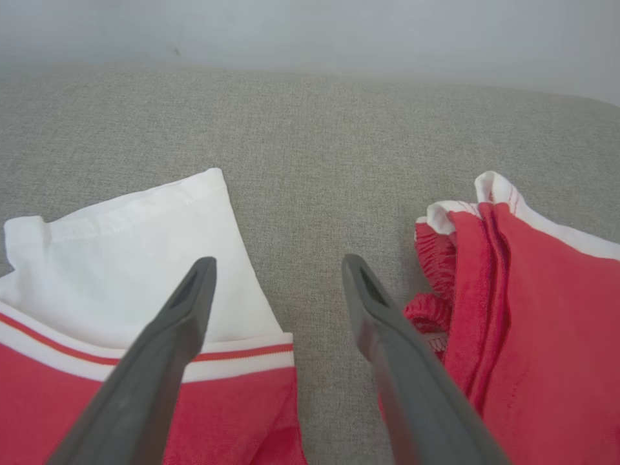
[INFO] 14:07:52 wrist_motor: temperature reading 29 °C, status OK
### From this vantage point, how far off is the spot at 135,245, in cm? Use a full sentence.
The distance from the camera to the spot at 135,245 is 17.5 cm.

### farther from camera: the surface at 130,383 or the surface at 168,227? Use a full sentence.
Between the surface at 130,383 and the surface at 168,227, the one lying at greater depth is the surface at 168,227.

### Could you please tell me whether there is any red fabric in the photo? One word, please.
Yes

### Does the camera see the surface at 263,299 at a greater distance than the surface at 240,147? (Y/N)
N.

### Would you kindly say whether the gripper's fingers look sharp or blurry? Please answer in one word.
Blurry

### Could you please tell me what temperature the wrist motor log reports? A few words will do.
29 °C

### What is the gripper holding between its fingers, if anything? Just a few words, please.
Nothing, it's empty

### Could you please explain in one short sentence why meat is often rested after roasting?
Resting helps the meat keep its juices when it is cut.

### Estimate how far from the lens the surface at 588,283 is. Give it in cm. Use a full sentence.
In camera coordinates, the surface at 588,283 has a depth of 16.9 cm.

